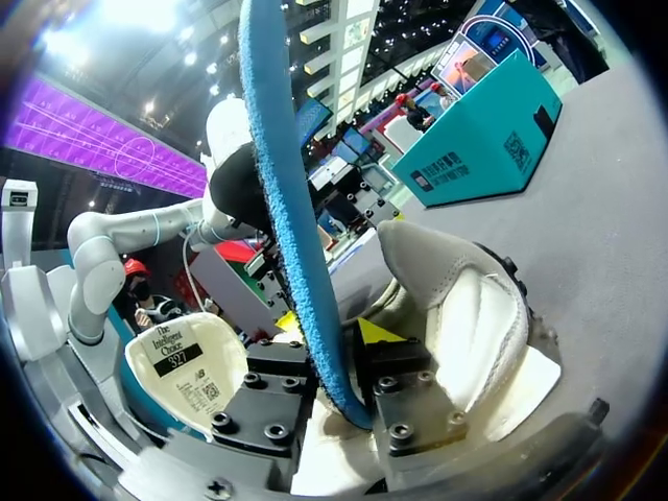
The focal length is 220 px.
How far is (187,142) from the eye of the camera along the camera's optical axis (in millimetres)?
5110

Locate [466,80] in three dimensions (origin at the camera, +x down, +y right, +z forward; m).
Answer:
(-4.959, 3.968, 4.702)

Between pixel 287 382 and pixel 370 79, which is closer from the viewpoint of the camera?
pixel 287 382

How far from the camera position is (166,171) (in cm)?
507.1

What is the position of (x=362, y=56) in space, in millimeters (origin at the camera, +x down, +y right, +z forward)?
(-6655, 869, 5982)

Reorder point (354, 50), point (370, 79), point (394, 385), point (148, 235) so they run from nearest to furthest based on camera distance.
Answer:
1. point (394, 385)
2. point (148, 235)
3. point (354, 50)
4. point (370, 79)

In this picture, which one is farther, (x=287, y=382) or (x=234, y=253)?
(x=234, y=253)

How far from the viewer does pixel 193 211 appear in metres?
0.570

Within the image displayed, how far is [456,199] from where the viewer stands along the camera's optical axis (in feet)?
1.278

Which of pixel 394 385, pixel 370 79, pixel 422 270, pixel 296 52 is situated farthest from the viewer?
pixel 370 79

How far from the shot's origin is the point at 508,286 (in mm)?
70

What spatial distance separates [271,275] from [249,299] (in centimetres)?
529.7

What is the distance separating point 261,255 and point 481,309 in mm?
178

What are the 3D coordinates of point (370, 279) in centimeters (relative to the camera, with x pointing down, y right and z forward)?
(8.8, 7.0, 48.7)

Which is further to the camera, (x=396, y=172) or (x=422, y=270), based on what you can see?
(x=396, y=172)

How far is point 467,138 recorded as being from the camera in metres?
0.236

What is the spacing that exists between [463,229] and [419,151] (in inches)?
6.79

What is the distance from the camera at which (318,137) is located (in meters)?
7.372

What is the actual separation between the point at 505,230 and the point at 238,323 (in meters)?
5.710

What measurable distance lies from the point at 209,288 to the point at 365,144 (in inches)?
267.96

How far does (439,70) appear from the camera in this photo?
5.257 m

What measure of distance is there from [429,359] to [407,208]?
761 millimetres

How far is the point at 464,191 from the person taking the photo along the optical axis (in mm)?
338
